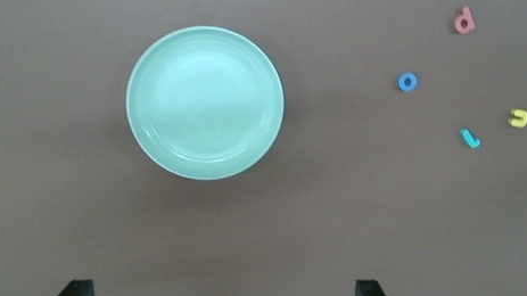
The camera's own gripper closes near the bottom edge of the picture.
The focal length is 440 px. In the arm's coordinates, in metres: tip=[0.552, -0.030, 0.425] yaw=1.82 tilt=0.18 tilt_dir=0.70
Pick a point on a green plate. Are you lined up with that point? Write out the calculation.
Green plate: at (203, 91)
Spot straight below the gripper: (219, 89)
Error right in the picture ≈ -0.021 m
Error up in the picture ≈ -0.003 m
Picture right, in the arm's axes = (cos(yaw), sin(yaw)) = (cos(1.82), sin(1.82)) = (-0.247, 0.969)
Picture up, in the arm's axes = (-sin(yaw), cos(yaw)) = (-0.969, -0.247)
Move = error right × picture right + error up × picture up = -0.021 × (-0.247, 0.969) + (-0.003) × (-0.969, -0.247) = (0.008, -0.020) m
Target = tip + move = (0.552, -0.030) + (0.008, -0.020) = (0.560, -0.050) m
Length of the move = √(0.008² + (-0.020)²) = 0.022 m
Lined up (within 0.02 m)? 0.022 ≥ 0.02, so no
